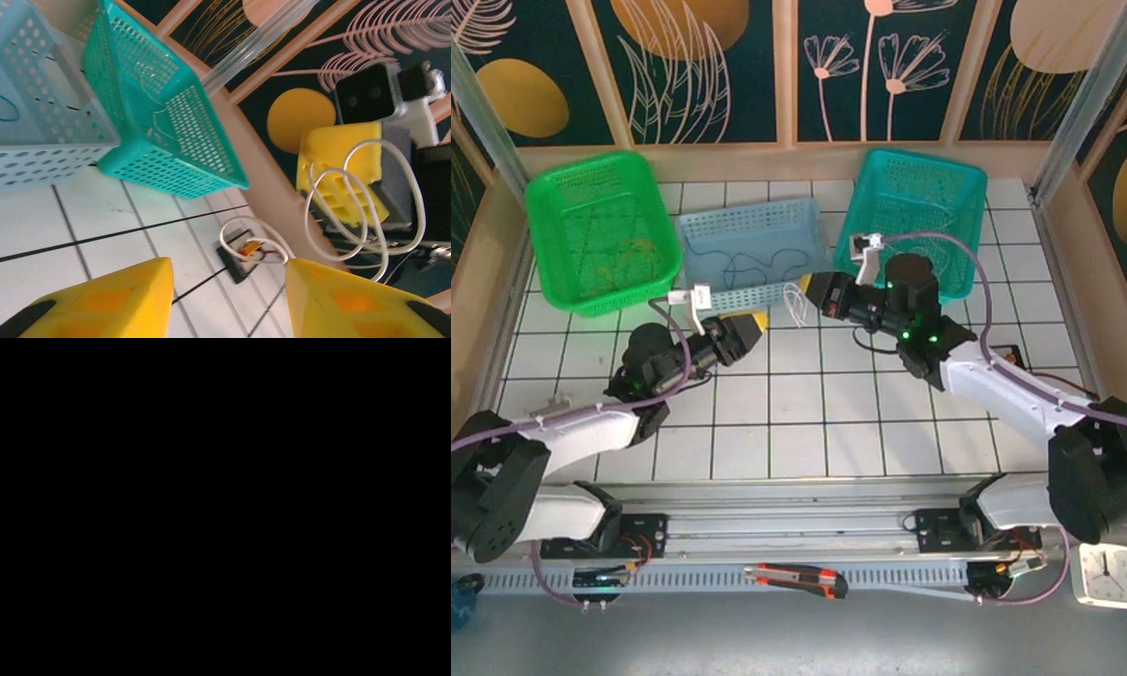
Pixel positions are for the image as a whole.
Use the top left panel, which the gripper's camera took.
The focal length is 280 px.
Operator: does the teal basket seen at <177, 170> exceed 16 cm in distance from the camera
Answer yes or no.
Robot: Yes.
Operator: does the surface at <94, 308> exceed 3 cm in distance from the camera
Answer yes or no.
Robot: Yes.
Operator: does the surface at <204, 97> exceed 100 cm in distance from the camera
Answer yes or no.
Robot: No.
